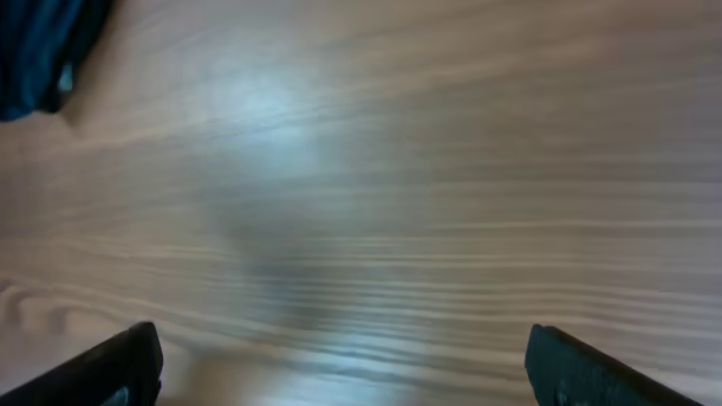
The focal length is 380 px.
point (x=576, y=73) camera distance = 0.282 m.
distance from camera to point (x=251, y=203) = 0.407 m.
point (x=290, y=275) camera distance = 0.394 m.
